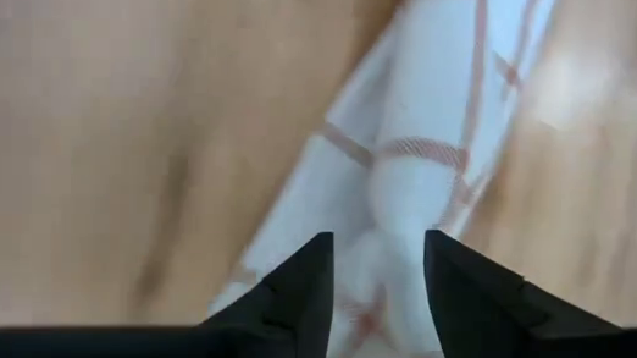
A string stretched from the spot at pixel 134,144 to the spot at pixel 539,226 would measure 0.230 m.
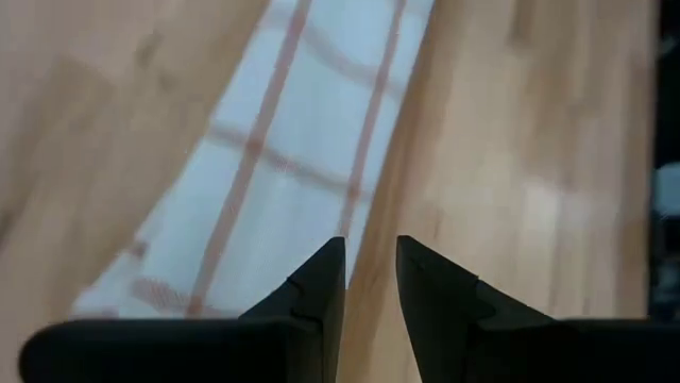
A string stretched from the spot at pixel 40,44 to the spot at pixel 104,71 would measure 0.024 m.
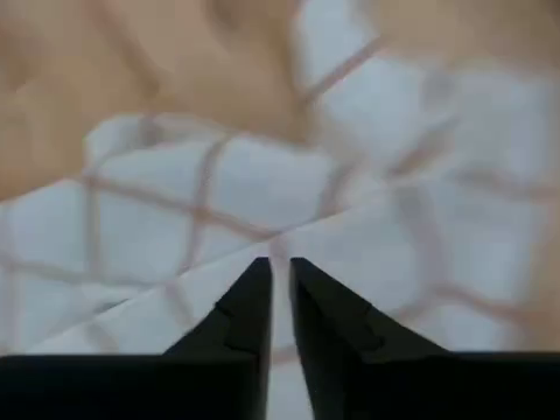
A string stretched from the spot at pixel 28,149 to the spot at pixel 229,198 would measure 0.145 m.
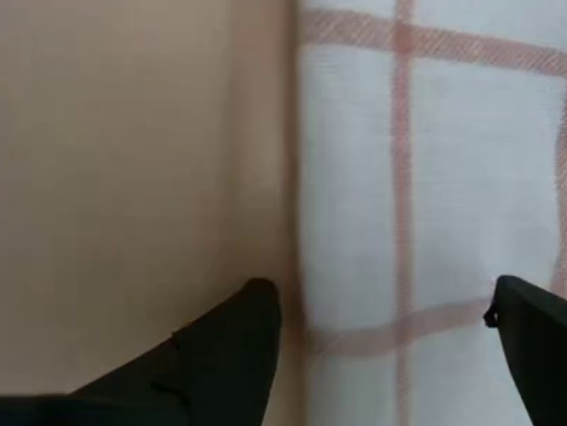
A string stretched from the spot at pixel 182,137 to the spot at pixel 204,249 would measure 0.024 m.
